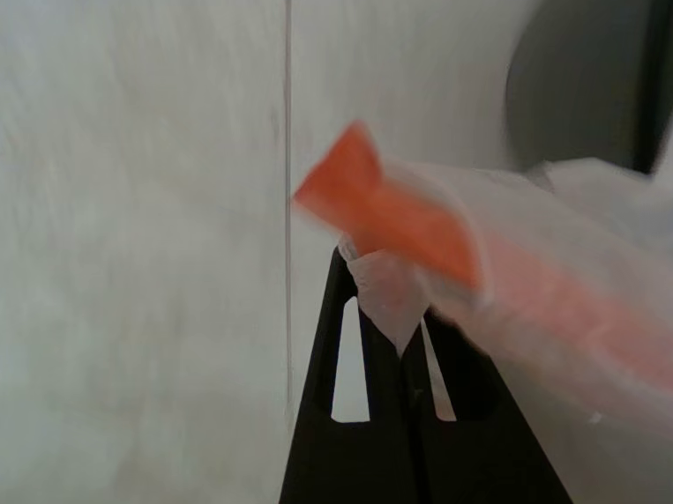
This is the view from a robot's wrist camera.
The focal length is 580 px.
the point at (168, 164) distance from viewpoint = 36.4 centimetres
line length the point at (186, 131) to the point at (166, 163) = 2.5 centimetres
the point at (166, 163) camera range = 36.4 centimetres
